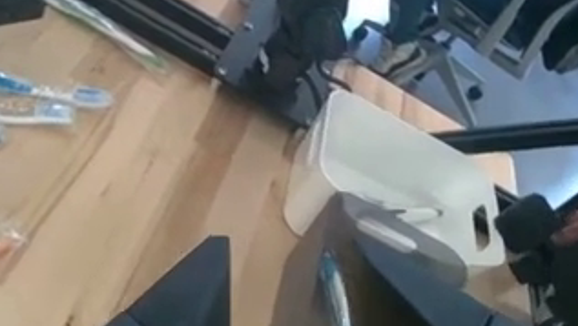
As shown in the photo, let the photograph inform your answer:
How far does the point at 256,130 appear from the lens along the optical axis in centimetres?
62.3

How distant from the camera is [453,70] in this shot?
8.595 ft

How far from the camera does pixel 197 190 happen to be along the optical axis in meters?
0.53

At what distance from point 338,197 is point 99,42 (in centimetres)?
29.2

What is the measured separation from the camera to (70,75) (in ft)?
1.76

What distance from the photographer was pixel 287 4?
55.8cm

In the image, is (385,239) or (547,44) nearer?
(385,239)

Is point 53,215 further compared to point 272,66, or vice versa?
point 272,66

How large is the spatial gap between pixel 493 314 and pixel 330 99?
0.51 metres

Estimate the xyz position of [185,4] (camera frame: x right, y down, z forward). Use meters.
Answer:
(-0.122, -0.184, 0.673)

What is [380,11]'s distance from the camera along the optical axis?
259.0 centimetres

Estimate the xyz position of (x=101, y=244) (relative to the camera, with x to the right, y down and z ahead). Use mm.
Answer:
(-145, 63, 446)

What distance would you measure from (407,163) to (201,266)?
558 mm

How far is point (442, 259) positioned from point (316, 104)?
0.732ft

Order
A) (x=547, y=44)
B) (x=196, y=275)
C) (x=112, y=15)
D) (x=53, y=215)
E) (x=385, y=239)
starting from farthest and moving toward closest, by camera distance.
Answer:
(x=547, y=44)
(x=112, y=15)
(x=385, y=239)
(x=53, y=215)
(x=196, y=275)

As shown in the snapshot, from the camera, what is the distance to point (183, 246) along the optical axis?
0.48 metres

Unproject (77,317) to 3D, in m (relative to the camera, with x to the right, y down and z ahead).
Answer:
(-0.148, 0.108, 0.402)

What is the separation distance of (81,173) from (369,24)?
7.349 feet

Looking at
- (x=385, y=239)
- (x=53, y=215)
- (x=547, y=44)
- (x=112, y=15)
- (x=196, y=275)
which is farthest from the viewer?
(x=547, y=44)

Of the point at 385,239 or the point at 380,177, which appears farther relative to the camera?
the point at 380,177

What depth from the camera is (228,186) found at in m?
0.55

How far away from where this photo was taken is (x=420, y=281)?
0.09 meters

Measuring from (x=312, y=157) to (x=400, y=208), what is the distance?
13.9 centimetres
